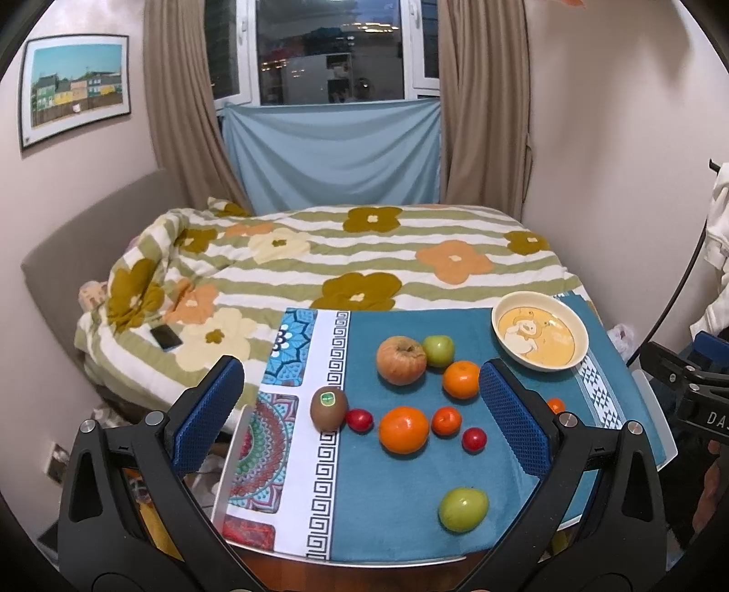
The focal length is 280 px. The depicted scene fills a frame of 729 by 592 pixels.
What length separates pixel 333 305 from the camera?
33.39 inches

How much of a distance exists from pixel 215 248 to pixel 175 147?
84.7 cm

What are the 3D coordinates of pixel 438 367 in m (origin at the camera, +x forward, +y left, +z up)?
(0.399, -0.115, -0.132)

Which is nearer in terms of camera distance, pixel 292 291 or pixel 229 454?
pixel 229 454

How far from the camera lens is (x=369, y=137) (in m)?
1.48

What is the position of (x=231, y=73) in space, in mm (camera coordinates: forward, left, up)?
(1192, 775, 1222)

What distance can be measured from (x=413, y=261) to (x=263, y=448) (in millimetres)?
819

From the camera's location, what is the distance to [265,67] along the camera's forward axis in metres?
1.22

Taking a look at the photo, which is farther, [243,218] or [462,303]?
[243,218]

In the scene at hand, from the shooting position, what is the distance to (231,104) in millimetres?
1293

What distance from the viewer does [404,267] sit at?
0.97 metres

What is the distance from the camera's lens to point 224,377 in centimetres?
9.2

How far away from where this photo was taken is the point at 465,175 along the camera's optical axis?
1428 millimetres

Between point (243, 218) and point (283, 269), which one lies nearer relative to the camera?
point (283, 269)

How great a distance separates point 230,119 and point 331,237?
3.341ft

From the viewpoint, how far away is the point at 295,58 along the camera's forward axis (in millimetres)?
1212

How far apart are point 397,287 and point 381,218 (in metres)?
0.51

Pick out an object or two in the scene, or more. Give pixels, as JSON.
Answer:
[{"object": "small orange fruit", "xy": [556, 405]}]
